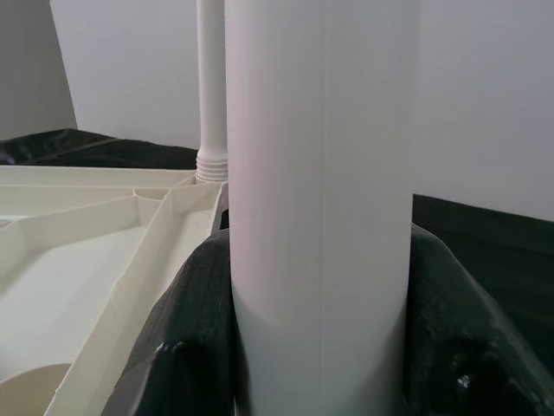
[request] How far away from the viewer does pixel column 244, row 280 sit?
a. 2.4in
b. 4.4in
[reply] a.
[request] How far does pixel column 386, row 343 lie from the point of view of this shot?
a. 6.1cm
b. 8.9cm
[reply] a.
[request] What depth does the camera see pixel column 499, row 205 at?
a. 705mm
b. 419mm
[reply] b.
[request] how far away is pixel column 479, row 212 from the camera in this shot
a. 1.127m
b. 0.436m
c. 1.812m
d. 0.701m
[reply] b.
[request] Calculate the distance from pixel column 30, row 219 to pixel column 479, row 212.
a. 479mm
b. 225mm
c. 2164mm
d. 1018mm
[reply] a.
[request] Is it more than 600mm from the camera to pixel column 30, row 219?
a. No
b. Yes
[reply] a.
